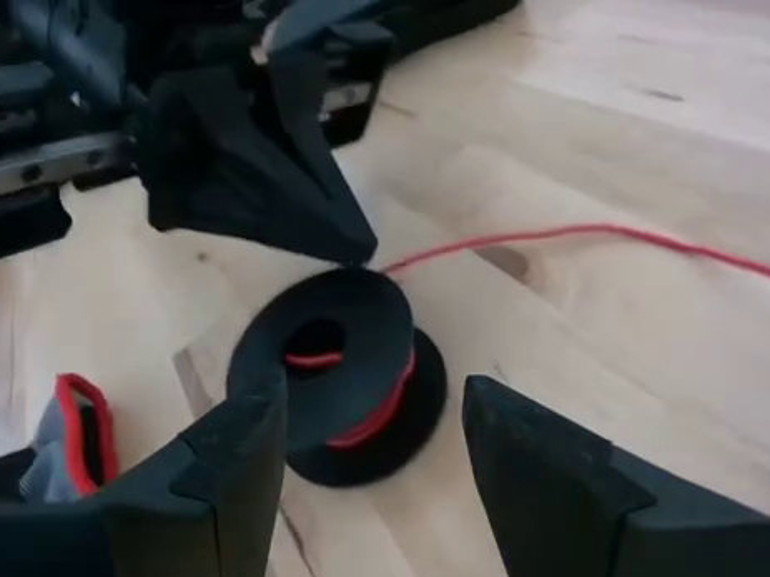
<question>For alignment with the spool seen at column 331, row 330, what lateral step should the arm take (centimeters)?</question>
<answer>Left: 1.0 centimeters.</answer>
<question>In the approach direction, what's the distance between the fingertips and the spool?
Options: 9.5 centimeters | 4.6 centimeters | 6.6 centimeters</question>
<answer>6.6 centimeters</answer>
